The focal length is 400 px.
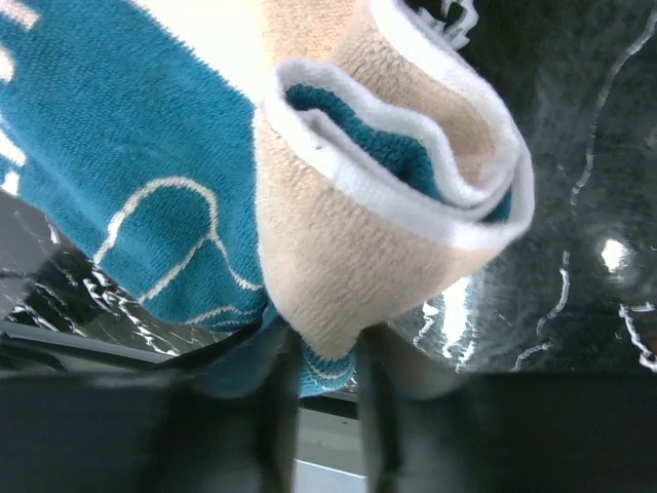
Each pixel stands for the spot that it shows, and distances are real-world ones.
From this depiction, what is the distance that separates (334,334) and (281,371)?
0.074ft

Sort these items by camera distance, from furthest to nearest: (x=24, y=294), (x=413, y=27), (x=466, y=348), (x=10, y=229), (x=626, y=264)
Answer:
1. (x=24, y=294)
2. (x=10, y=229)
3. (x=466, y=348)
4. (x=626, y=264)
5. (x=413, y=27)

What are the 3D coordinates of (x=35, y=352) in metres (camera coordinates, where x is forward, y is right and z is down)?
(0.402, -0.301, 0.103)

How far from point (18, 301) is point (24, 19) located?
285mm

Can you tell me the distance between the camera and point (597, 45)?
0.105 metres

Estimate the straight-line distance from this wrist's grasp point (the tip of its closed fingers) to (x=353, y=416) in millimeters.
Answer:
195

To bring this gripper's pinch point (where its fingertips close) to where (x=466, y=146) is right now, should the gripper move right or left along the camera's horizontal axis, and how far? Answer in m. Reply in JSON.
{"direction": "right", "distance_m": 0.035}

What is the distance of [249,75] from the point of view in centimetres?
12.2

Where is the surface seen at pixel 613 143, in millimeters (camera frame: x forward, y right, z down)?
(121, 85, -33)

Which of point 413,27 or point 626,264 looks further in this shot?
point 626,264

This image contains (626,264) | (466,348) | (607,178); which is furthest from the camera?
(466,348)

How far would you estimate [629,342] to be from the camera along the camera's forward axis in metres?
0.177

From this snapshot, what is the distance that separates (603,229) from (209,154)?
142mm

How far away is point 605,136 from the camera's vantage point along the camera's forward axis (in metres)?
0.120

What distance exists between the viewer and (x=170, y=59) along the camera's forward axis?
0.127 meters

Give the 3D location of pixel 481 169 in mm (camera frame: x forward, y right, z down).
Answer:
(96, 36, -19)

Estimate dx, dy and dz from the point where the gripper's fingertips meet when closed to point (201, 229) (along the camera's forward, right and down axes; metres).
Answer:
(0.004, -0.048, -0.027)

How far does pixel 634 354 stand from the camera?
181 mm

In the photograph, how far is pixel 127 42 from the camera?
0.126 metres

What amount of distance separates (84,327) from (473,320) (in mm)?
309

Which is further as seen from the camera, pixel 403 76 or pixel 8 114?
pixel 8 114

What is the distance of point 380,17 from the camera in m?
0.096

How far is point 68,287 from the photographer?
0.946 ft

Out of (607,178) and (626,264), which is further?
(626,264)

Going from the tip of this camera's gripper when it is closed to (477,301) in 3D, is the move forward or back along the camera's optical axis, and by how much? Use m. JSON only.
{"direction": "forward", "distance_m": 0.036}

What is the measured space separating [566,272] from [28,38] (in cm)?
21.0

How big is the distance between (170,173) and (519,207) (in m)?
0.115
